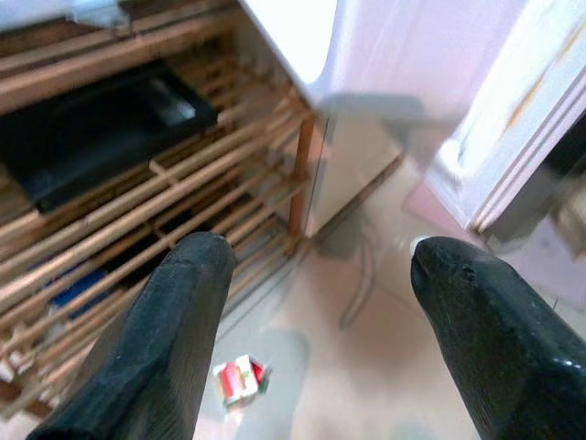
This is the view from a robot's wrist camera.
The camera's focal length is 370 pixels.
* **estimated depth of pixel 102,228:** 42.7 cm
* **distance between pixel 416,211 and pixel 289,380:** 57.5 cm
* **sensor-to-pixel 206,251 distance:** 8.4 cm
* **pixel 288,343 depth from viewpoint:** 80.6 cm
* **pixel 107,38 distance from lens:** 30.0 cm
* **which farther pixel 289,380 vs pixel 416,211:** pixel 416,211
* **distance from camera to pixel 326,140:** 66.6 cm
